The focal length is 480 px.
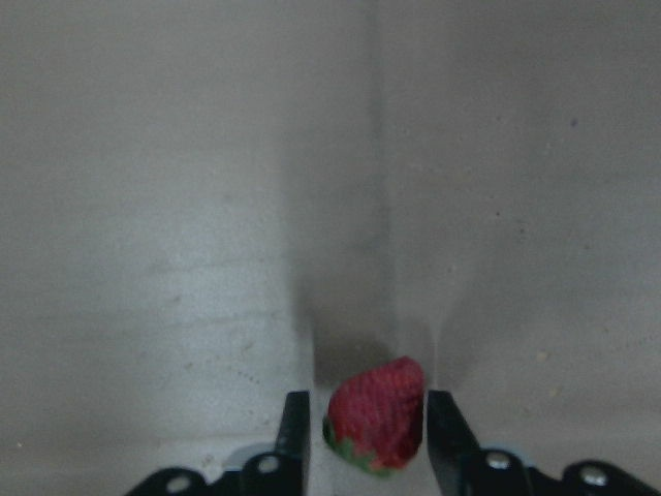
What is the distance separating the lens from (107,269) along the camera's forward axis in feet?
0.535

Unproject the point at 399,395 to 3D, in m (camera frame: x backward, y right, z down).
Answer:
(-0.144, 0.020, 0.044)

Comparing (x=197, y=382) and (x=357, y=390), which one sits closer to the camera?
(x=357, y=390)

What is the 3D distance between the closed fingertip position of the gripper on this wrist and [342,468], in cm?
2.5

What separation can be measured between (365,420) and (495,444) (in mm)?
58

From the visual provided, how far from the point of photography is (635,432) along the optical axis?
167 mm

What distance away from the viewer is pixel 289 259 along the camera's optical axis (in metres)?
0.161

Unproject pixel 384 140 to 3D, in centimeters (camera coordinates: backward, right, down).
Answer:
(-15.5, 1.7, -3.5)

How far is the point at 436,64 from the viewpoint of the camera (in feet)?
0.497

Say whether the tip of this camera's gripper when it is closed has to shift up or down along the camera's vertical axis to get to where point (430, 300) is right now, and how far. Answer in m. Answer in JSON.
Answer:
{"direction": "up", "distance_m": 0.040}

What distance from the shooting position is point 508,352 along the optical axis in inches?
6.47

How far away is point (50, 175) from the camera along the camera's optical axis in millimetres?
159

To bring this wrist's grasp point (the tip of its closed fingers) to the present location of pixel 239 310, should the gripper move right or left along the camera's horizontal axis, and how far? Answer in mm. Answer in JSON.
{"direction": "left", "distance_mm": 44}

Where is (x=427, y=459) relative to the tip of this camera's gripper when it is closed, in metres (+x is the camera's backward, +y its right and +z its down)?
(-0.010, 0.022, 0.017)

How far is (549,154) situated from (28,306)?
18.2 centimetres

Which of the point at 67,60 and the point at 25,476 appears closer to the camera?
the point at 67,60

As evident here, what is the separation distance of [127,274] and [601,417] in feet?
0.561

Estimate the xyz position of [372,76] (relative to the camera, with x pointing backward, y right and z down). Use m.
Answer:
(-0.152, 0.013, -0.054)

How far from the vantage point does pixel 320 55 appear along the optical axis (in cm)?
15.2

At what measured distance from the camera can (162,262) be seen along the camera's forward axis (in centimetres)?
16.2

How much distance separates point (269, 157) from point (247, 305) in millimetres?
50

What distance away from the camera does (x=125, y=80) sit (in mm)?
154

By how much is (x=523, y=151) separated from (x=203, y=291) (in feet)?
0.377

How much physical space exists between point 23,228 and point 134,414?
75mm
